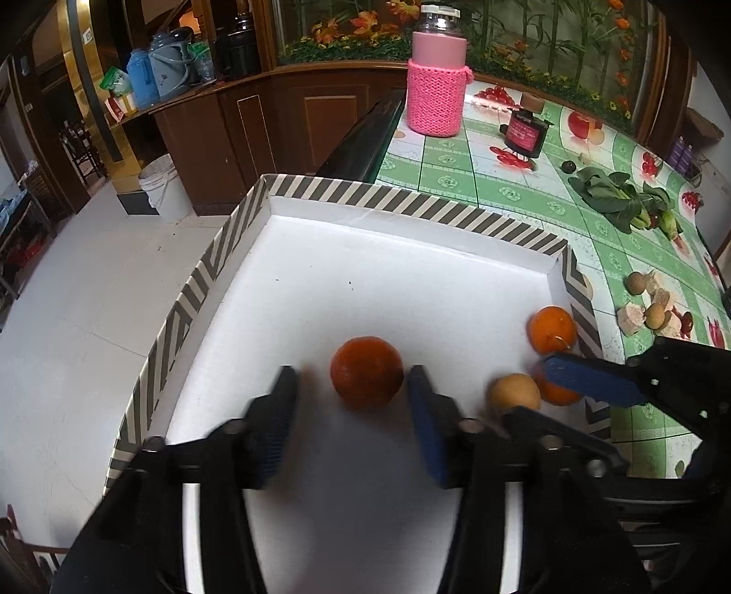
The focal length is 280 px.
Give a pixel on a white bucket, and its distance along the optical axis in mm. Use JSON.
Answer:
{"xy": [165, 192], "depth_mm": 1271}

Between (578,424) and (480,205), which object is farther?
(480,205)

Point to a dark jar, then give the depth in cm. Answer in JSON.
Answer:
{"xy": [523, 133], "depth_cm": 27.6}

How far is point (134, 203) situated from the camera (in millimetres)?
1466

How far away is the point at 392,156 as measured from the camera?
27.6cm

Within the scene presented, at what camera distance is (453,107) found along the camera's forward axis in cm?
27.6

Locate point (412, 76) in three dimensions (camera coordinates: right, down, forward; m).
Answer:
(0.074, -0.275, 0.261)

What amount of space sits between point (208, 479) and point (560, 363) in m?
0.142

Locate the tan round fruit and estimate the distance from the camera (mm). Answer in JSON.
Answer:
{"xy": [514, 393], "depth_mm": 112}

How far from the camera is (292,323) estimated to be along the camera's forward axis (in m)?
0.152

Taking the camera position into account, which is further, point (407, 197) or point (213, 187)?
point (213, 187)

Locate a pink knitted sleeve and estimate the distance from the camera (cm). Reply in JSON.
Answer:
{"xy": [437, 92], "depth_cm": 26.0}

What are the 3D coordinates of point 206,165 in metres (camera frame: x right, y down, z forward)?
(-0.721, -0.667, 1.147)

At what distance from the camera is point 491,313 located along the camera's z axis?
15.8 cm

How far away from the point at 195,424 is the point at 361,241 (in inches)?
5.91

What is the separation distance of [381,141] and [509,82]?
0.988 m

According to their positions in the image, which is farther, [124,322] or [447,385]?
[124,322]

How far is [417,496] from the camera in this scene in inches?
4.11

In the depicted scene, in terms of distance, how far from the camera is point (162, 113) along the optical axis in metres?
0.874

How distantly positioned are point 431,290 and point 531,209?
16.6 centimetres

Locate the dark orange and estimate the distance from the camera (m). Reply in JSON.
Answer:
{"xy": [367, 373], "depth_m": 0.111}

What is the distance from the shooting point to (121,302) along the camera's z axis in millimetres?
1104
